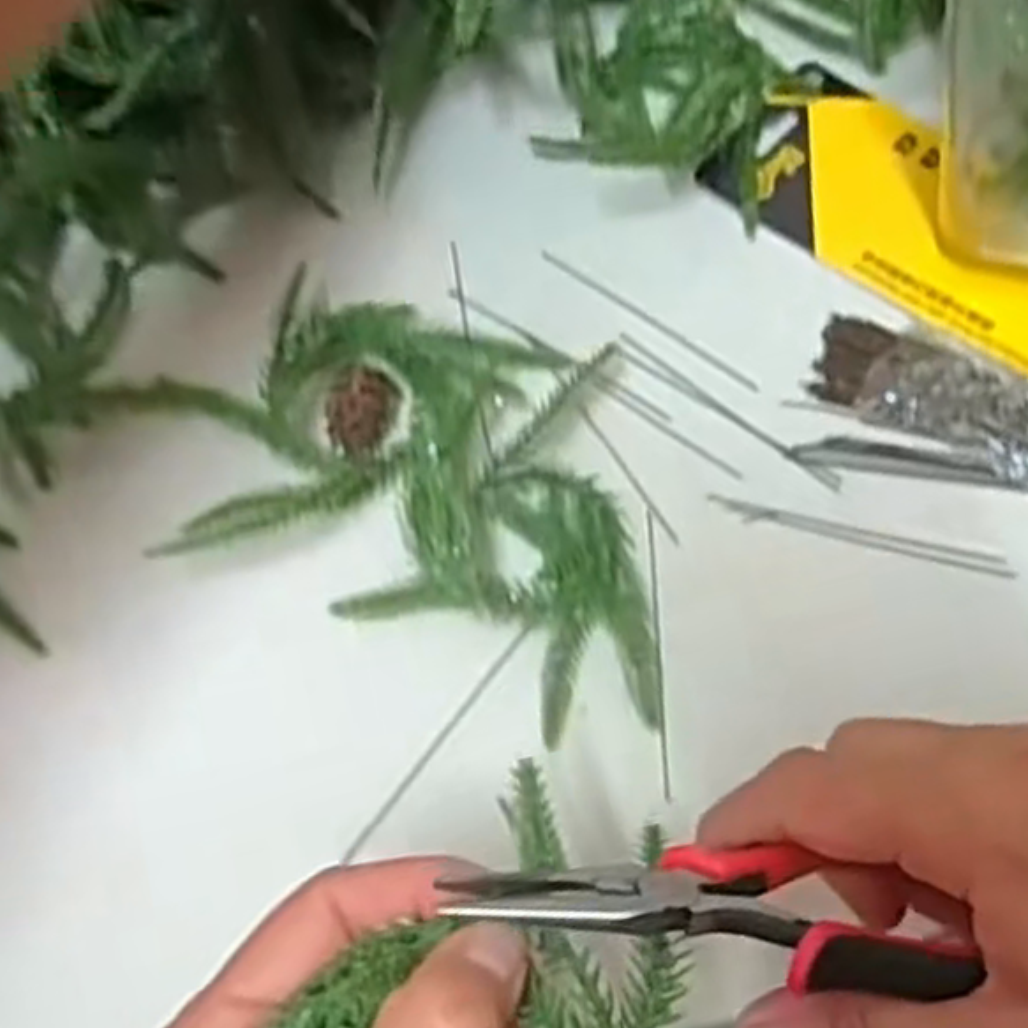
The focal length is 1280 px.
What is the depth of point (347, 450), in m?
0.401
